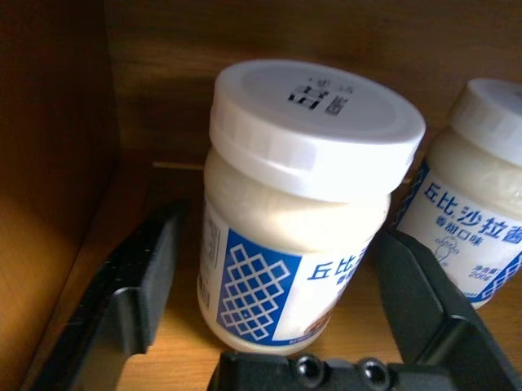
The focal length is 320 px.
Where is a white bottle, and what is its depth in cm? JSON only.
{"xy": [314, 142], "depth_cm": 6.5}
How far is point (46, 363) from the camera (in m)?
0.057
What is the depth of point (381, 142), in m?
0.069
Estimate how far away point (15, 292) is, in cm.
9.6
